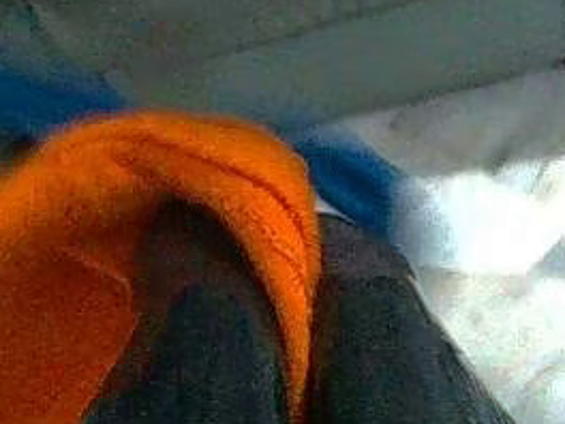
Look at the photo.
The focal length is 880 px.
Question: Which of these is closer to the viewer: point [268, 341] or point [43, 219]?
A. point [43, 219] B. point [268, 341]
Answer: B. point [268, 341]

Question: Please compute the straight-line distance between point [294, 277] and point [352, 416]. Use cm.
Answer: 1.3cm.

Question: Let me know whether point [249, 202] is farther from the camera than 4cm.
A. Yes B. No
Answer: A. Yes

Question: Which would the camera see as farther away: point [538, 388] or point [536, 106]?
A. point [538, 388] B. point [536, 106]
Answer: B. point [536, 106]

